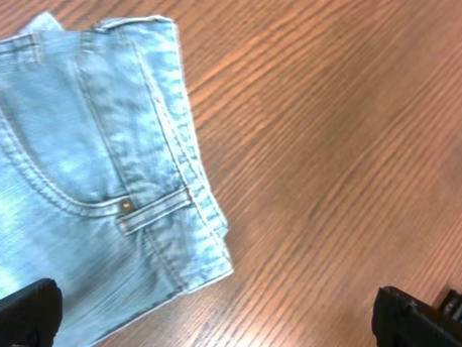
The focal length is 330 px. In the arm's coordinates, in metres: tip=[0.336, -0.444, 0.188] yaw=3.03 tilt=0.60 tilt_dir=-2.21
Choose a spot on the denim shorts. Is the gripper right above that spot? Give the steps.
Denim shorts: pixel (53, 188)
Where the gripper would land: (154, 241)
Offset right in the picture ≈ -0.063 m
Offset up in the picture ≈ 0.034 m
Picture right, in the arm's axes = (cos(yaw), sin(yaw)) = (cos(3.03), sin(3.03)) = (-0.994, 0.111)
Picture up, in the arm's axes = (-sin(yaw), cos(yaw)) = (-0.111, -0.994)
Move = offset right · picture right + offset up · picture up = -0.063 · (-0.994, 0.111) + 0.034 · (-0.111, -0.994) = (0.059, -0.041) m
Target = tip + move = (0.336, -0.444) + (0.059, -0.041) = (0.395, -0.485) m
Distance to move = √(0.059² + (-0.041)²) = 0.072 m
Lined up (within 0.02 m)? 0.072 ≥ 0.02, so no
